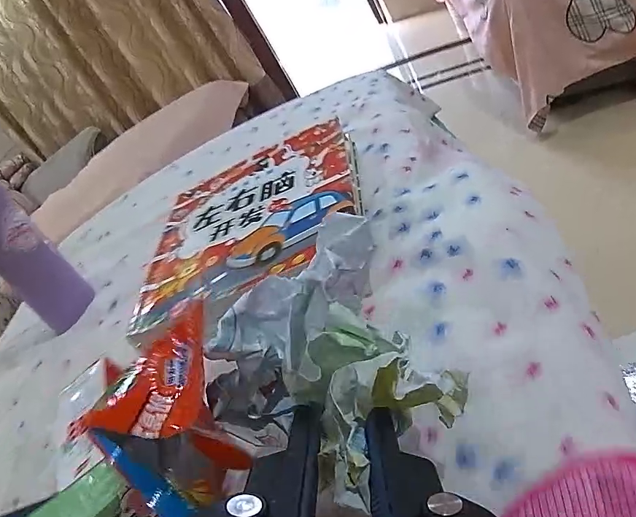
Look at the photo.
Tell me the distance from the viewpoint to the pink brush at x=605, y=494. Round it. Use a full sentence.

In this image, the depth of the pink brush at x=605, y=494 is roughly 0.09 metres.

distance from camera to the picture book at x=254, y=231? Round it. Use a full sentence.

The picture puts the picture book at x=254, y=231 at a depth of 0.29 metres.

Can you estimate how far the picture book at x=254, y=231 is from the pink brush at x=605, y=494? Round it. Use a full sentence.

Between the pink brush at x=605, y=494 and the picture book at x=254, y=231, the distance is 0.24 metres.

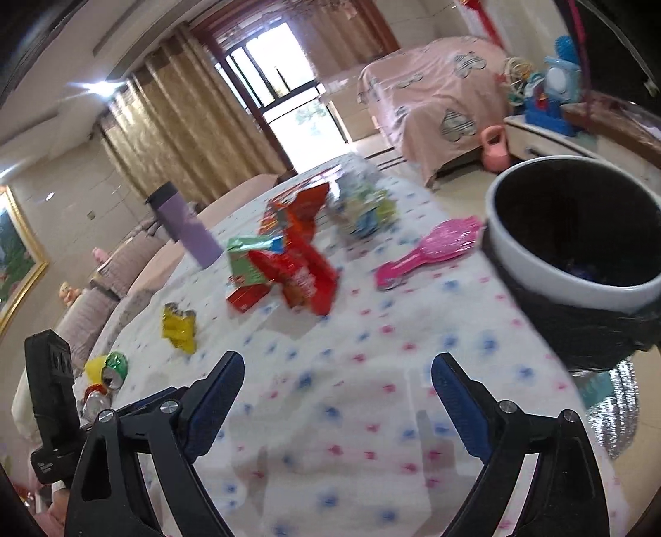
Tell me the distance from the viewpoint to the spot at pixel x=515, y=335. Round it. Use a full sentence.

In this image, the depth of the spot at pixel x=515, y=335 is roughly 0.13 metres.

distance from camera to the pink brush at x=425, y=250? Round it. Use a full sentence.

The picture puts the pink brush at x=425, y=250 at a depth of 0.21 metres.

Can you estimate how far the spot at pixel x=402, y=146 is from the pink brush at x=425, y=250? Round it. Use a full sentence.

Between the pink brush at x=425, y=250 and the spot at pixel x=402, y=146, the distance is 1.34 metres.

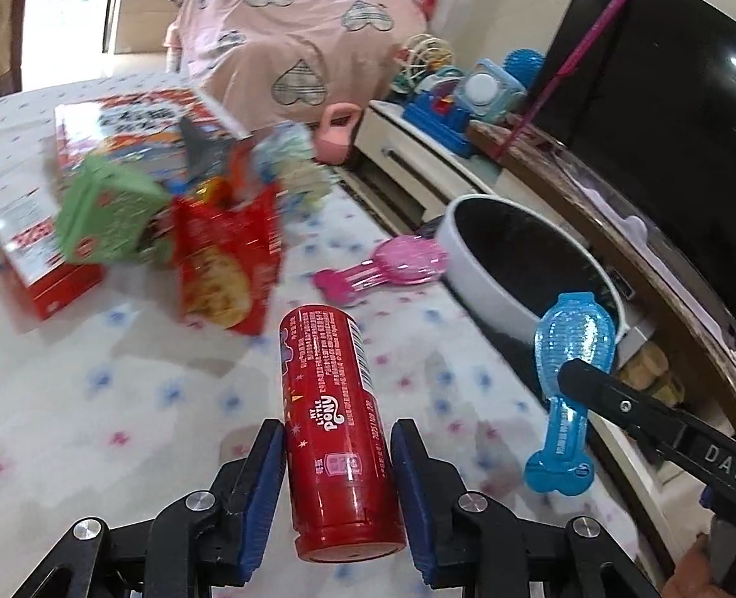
Tell me the distance from the viewpoint to the red cylindrical snack tube at x=339, y=435. Round it. Use a full sentence.

In this image, the depth of the red cylindrical snack tube at x=339, y=435 is roughly 0.11 metres.

distance from camera to the red box at x=39, y=271? Round it. Use a full sentence.

The picture puts the red box at x=39, y=271 at a depth of 0.15 metres.

Can you estimate how far the green carton at x=109, y=221 is from the red box at x=39, y=271? Round it. Use a full sentence.

Between the red box at x=39, y=271 and the green carton at x=109, y=221, the distance is 0.05 metres.

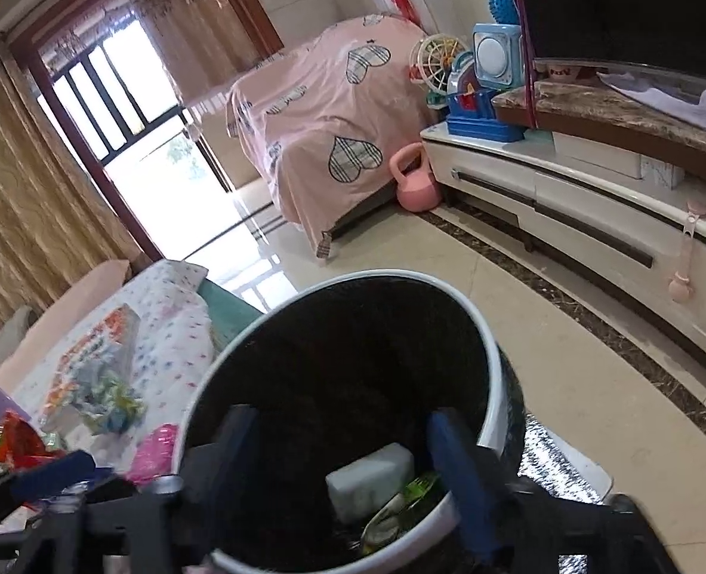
Tell me the distance from the viewpoint to the spot at pixel x=261, y=68. Round it. Use a full sentence.

In this image, the depth of the spot at pixel x=261, y=68 is roughly 1.73 metres.

distance from camera to the spot at pixel x=307, y=8? Round it. Use a full sentence.

The picture puts the spot at pixel x=307, y=8 at a depth of 1.78 metres.

Can you estimate how far the spot at pixel x=261, y=68 is from the picture book at x=101, y=344? Round it. Use a full sentence.

Between the picture book at x=101, y=344 and the spot at pixel x=261, y=68, the distance is 1.85 metres.

